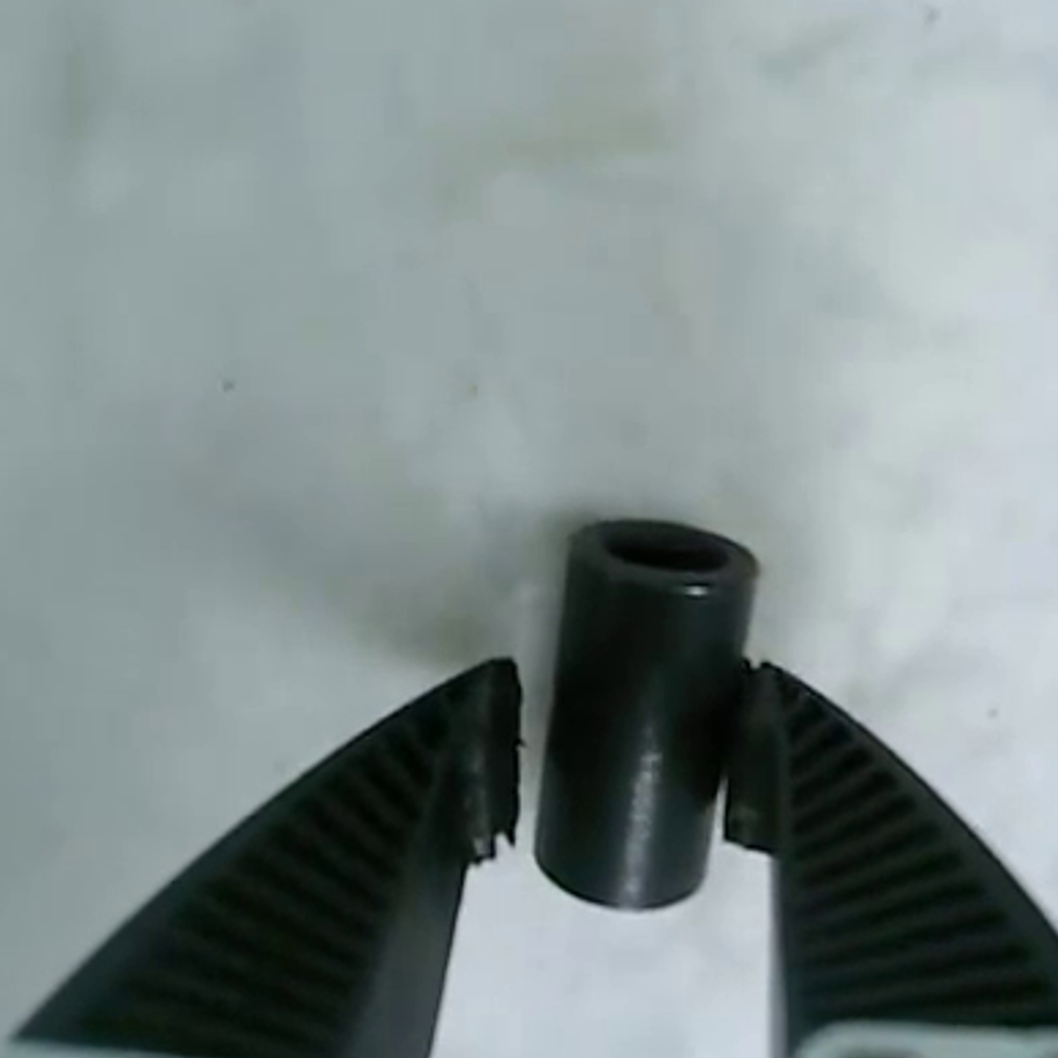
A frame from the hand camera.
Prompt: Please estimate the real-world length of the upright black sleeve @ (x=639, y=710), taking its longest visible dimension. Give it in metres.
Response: 0.040 m

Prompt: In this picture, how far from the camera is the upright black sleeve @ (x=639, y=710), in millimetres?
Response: 118 mm

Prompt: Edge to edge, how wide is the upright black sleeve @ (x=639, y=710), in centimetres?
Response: 1.9 cm

